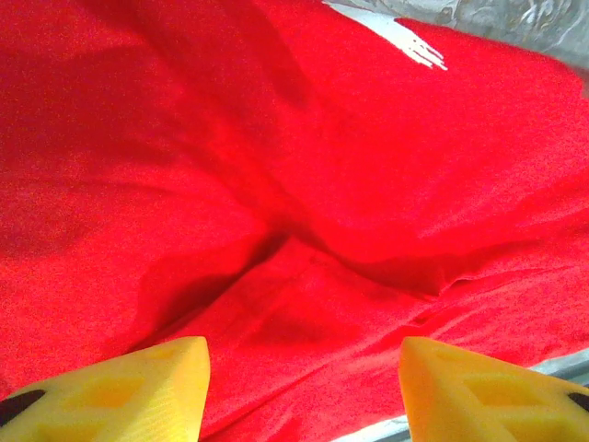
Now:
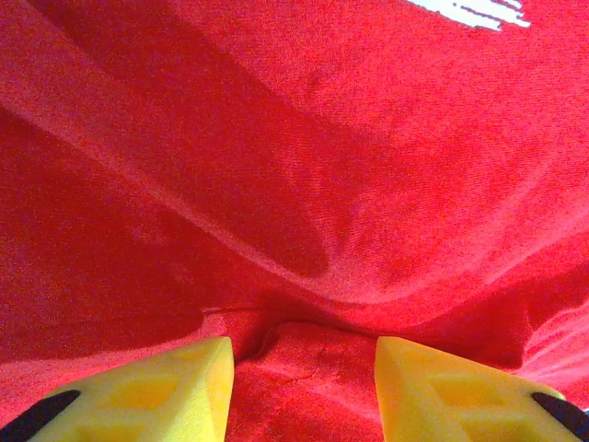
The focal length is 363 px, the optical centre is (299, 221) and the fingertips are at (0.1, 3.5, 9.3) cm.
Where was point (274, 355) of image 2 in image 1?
[281, 261]
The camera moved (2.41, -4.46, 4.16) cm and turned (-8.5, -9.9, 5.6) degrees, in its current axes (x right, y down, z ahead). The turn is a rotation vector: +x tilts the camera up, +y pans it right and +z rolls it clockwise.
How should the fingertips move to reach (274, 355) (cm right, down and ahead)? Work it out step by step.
Match in image 1: (281, 261)
Lens distortion: small
Corrected for the turn = (281, 261) rotated by (8.5, 9.9, -5.6) degrees = (345, 206)
Shift in y = 206 - 355 = -149 px
Pixels from centre = 206 - 221 = -15 px
Depth = (focal length * move down - pixels from centre * move ahead) / shift = (363 * (-4.46) - (-15) * 4.16) / (-149) = (-1618.98 - (-62.4)) / (-149) = -1556.58 / (-149) = 10.4 cm
Right of the camera = (x - centre x) * depth / focal length = (274 - 299) * 10.4 / 363 = -0.7 cm
Down from the camera = (y - centre y) * depth / focal length = (355 - 221) * 10.4 / 363 = 3.8 cm
Offset = (right, down, depth) - fingertips = (-0.7, 3.8, 10.4) - (0.1, 3.5, 9.3) = (-0.8, 0.3, 1.1) cm
Between the fingers? maybe
